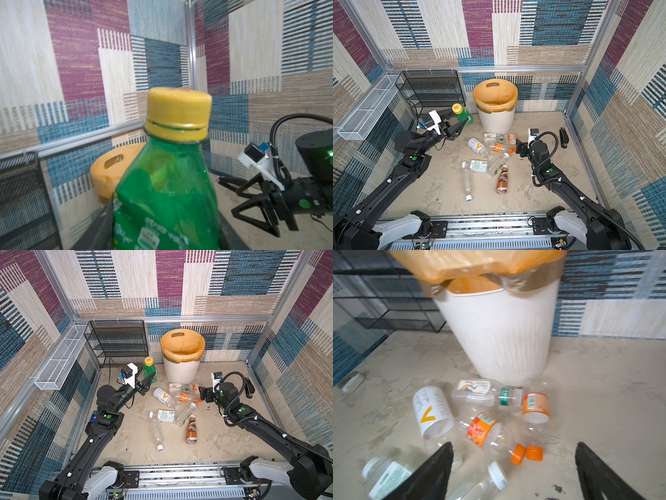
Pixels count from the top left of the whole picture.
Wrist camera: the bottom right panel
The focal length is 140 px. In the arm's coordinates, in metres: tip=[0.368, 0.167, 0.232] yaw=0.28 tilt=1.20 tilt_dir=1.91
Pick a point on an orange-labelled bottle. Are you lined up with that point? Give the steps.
Orange-labelled bottle: at (482, 429)
Going straight down, the gripper lands at: (530, 487)
Error right in the image ≈ -0.079 m
Error up in the image ≈ 0.078 m
Image right, in the arm's axes = (cos(yaw), sin(yaw)) = (cos(0.28), sin(0.28)) = (0.961, 0.276)
Image up, in the arm's axes = (-sin(yaw), cos(yaw)) = (-0.276, 0.961)
Move = error right * image right + error up * image up = -0.079 * (0.961, 0.276) + 0.078 * (-0.276, 0.961) = (-0.097, 0.053) m
Target = tip + move = (0.368, 0.167) + (-0.097, 0.053) = (0.271, 0.220) m
Length of the move = sqrt((-0.097)^2 + 0.053^2) = 0.111 m
Lined up (within 0.02 m)? 0.111 >= 0.02, so no
